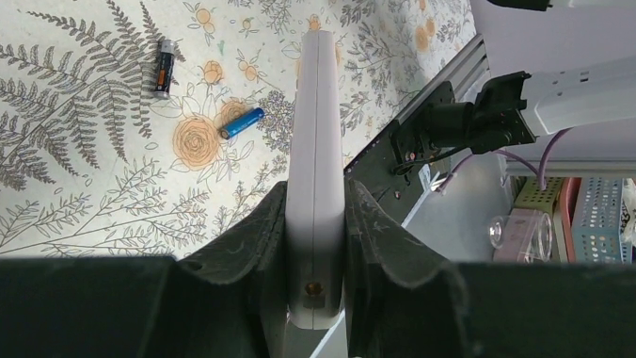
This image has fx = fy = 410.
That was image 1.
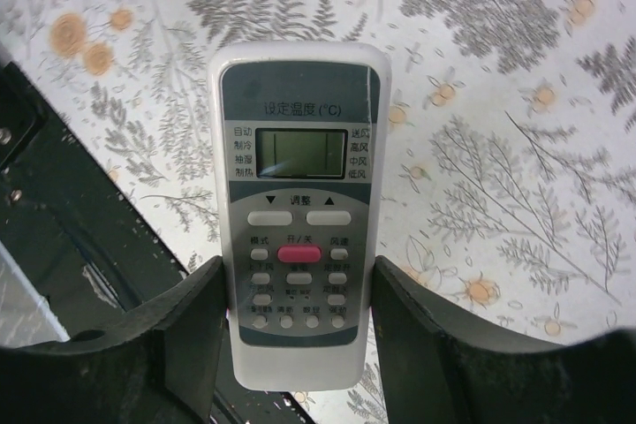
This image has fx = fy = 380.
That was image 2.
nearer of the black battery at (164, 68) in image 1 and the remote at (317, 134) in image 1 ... The remote.
